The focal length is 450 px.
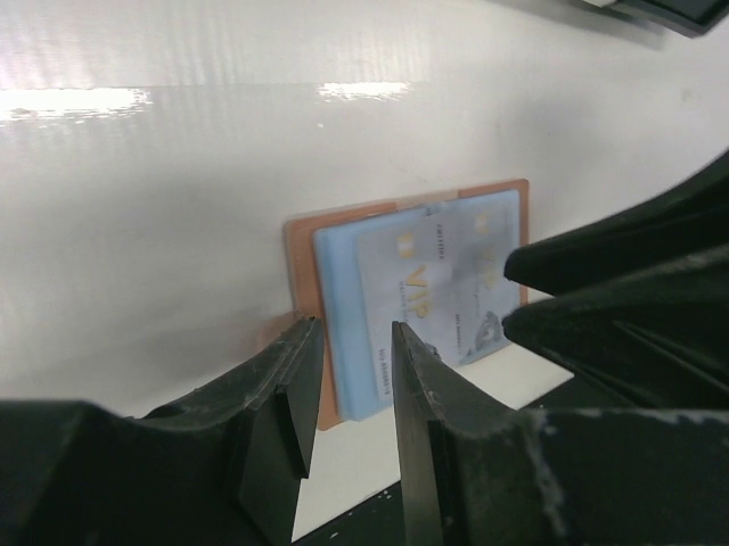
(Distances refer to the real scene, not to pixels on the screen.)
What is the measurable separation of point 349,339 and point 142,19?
0.15m

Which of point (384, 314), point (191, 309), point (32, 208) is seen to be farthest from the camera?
point (384, 314)

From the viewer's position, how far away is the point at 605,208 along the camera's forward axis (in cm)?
32.8

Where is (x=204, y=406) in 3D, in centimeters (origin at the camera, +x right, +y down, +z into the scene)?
(-2.8, 2.2, 7.5)

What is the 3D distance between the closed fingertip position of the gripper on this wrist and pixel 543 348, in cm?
7.2

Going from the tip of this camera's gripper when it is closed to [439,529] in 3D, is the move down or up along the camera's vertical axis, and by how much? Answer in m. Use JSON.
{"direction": "down", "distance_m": 0.019}

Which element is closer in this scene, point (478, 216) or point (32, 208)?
point (32, 208)

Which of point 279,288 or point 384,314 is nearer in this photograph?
point 279,288

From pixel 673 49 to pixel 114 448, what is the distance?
44.1cm

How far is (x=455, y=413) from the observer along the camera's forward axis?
72mm

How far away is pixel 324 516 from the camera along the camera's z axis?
23.2 centimetres

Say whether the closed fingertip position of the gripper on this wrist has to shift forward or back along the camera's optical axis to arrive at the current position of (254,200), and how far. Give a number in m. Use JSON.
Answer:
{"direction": "forward", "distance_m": 0.031}

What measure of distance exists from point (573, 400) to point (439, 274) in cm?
20.0

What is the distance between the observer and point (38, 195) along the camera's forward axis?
14.0 centimetres

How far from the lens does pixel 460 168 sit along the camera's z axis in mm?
241

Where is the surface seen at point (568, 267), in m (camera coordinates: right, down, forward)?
(0.085, -0.004, 0.189)

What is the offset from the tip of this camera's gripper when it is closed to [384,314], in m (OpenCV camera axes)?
(0.012, 0.002, 0.071)

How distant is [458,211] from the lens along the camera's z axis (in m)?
0.24

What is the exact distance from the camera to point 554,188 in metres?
0.29

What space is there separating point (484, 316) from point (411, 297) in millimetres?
59

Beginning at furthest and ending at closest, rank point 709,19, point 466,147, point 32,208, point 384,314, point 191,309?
point 709,19 → point 466,147 → point 384,314 → point 191,309 → point 32,208

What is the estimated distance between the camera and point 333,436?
0.737 ft

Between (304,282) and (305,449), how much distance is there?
0.09 m

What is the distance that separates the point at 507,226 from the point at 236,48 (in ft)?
0.56

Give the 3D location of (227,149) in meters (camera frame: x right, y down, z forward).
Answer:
(-0.055, -0.049, 0.171)

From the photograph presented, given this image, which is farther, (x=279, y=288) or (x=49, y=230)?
(x=279, y=288)

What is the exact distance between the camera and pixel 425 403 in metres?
0.08
